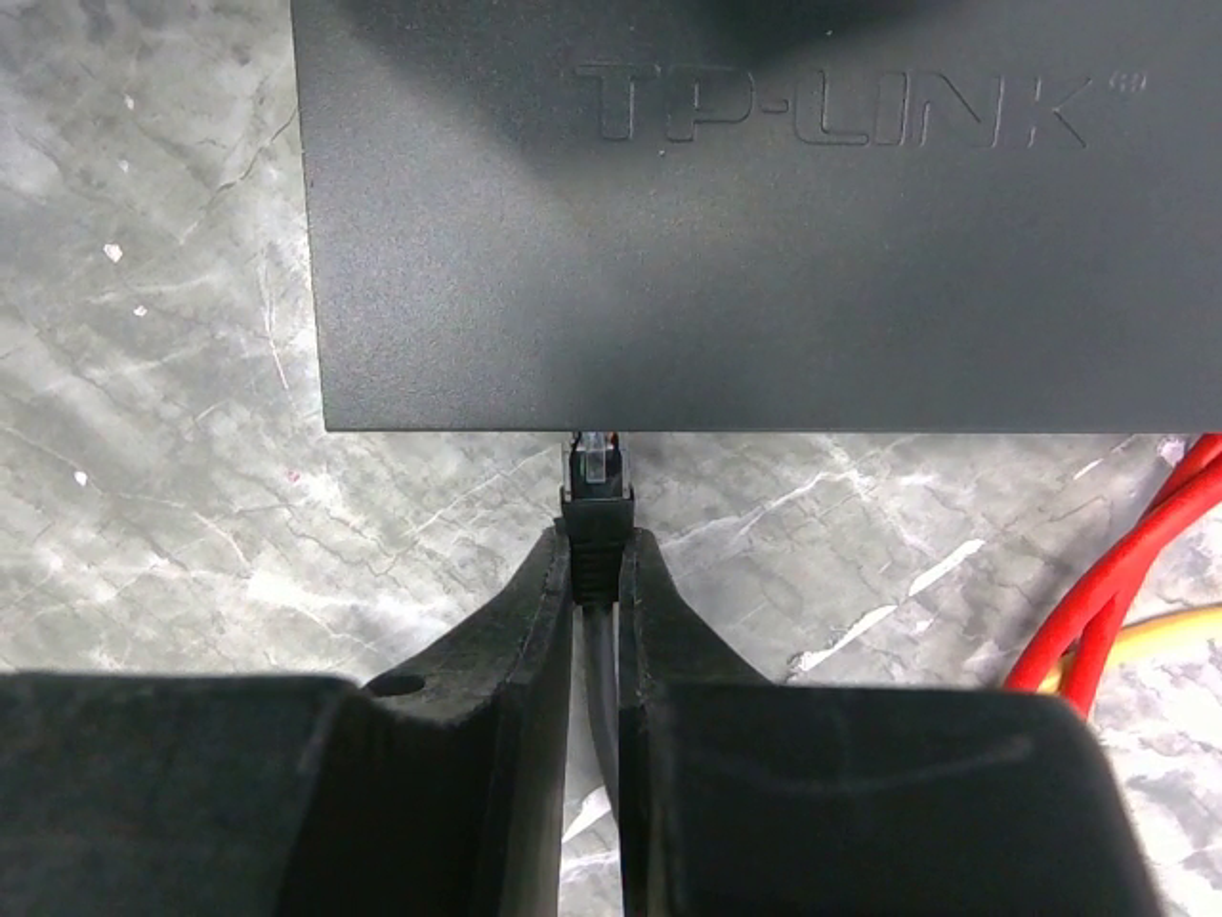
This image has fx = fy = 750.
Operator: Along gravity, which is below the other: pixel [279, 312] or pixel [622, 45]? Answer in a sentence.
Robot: It's pixel [279, 312].
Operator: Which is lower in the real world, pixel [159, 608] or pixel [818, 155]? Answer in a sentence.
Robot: It's pixel [159, 608].
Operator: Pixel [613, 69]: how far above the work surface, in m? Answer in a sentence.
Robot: Its height is 0.028 m.
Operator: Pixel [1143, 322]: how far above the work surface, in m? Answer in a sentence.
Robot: Its height is 0.026 m.
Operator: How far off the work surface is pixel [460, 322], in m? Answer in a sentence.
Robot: Its height is 0.028 m.
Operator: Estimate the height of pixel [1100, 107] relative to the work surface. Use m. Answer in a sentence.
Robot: Its height is 0.026 m.
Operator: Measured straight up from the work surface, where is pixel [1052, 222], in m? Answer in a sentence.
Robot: It's 0.027 m up.
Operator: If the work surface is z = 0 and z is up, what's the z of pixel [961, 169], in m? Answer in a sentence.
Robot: Its height is 0.027 m.
